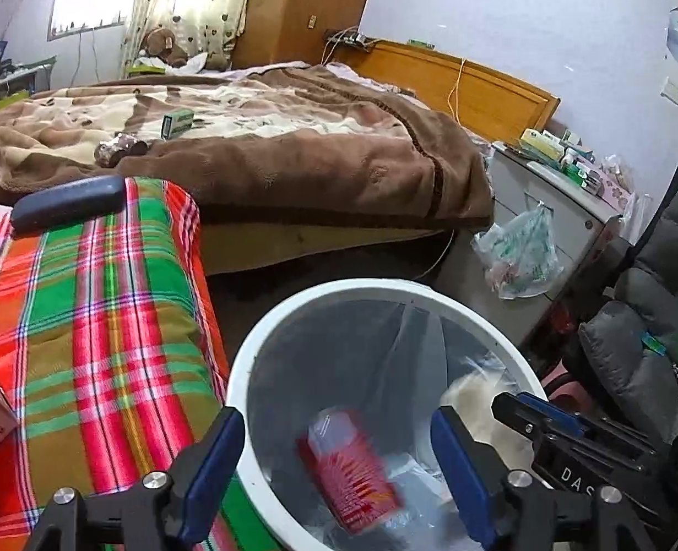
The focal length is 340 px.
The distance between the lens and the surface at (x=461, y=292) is 1.057 metres.
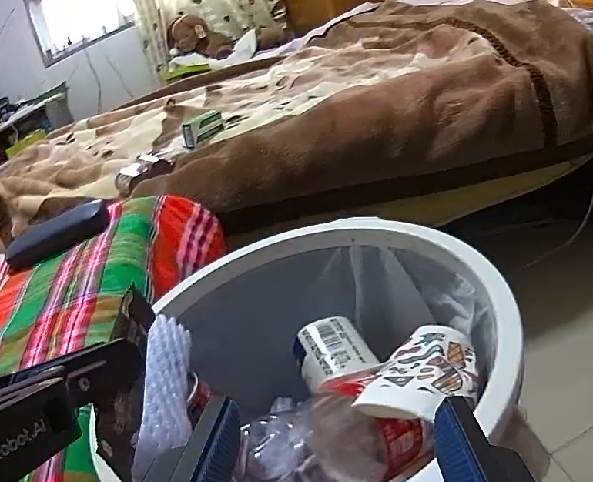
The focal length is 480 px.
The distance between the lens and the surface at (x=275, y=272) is 0.336 metres.
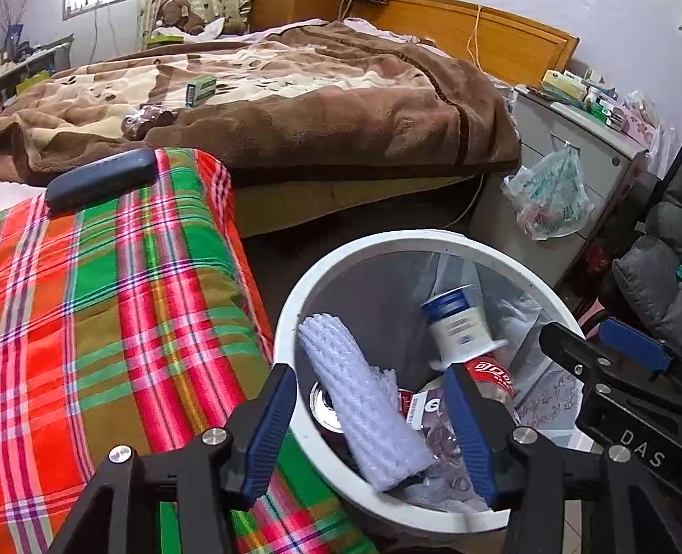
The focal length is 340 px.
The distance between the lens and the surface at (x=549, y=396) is 0.229 metres.
